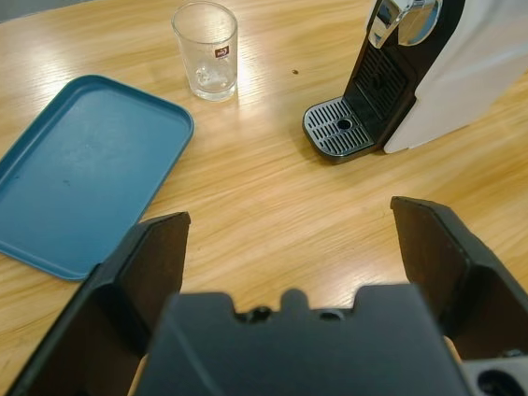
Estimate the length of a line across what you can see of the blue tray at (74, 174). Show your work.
Real span: about 24.1 cm
Opposite edges: (13, 258), (148, 94)
Span in pixels = sqrt((148 - 13)^2 + (258 - 94)^2) = 212 px
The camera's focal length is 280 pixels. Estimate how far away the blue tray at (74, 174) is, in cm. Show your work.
Depth = focal length * real span / span in pixels = 280 * 24.1 / 212 = 31.8 cm
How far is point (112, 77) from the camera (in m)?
0.368
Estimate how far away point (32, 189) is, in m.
0.304
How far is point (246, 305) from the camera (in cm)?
29.6
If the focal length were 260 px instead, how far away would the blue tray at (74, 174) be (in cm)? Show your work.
Depth = focal length * real span / span in pixels = 260 * 24.1 / 212 = 29.6 cm
